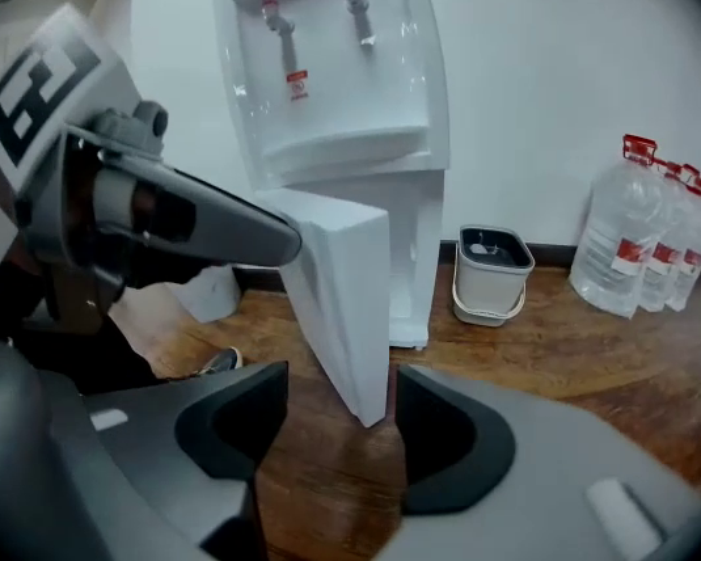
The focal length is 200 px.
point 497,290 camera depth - 38.6cm
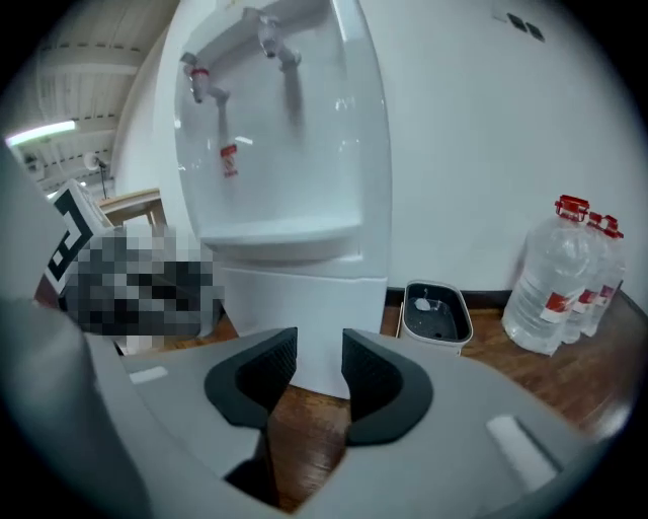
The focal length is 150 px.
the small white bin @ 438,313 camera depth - 38.2cm
